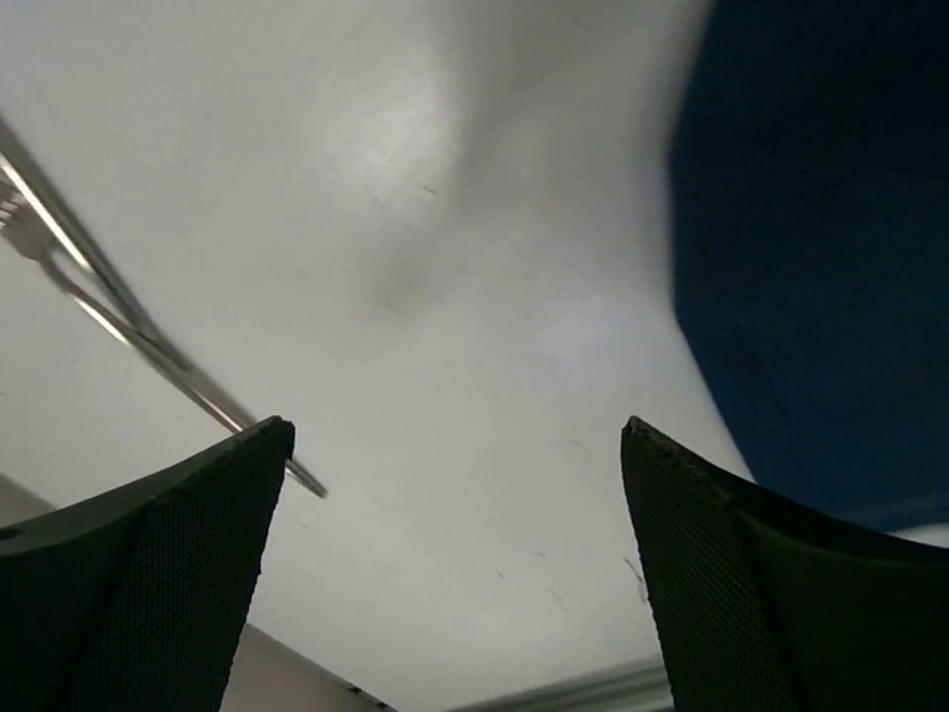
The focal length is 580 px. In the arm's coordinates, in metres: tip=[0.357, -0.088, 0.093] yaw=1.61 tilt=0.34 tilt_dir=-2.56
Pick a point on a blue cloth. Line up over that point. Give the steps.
Blue cloth: at (808, 162)
Where the gripper would land: (498, 287)
Offset right in the image ≈ 0.091 m
Offset up in the image ≈ 0.051 m
Image right, in the arm's axes = (cos(yaw), sin(yaw)) = (cos(1.61), sin(1.61)) = (-0.039, 0.999)
Image up, in the arm's axes = (-sin(yaw), cos(yaw)) = (-0.999, -0.039)
Move = offset right × image right + offset up × image up = 0.091 × (-0.039, 0.999) + 0.051 × (-0.999, -0.039) = (-0.054, 0.089) m
Goal = tip + move = (0.357, -0.088) + (-0.054, 0.089) = (0.303, 0.001) m
Distance to move = √((-0.054)² + 0.089²) = 0.104 m
Lined up to begin with (within 0.02 m)? 0.104 ≥ 0.02, so no
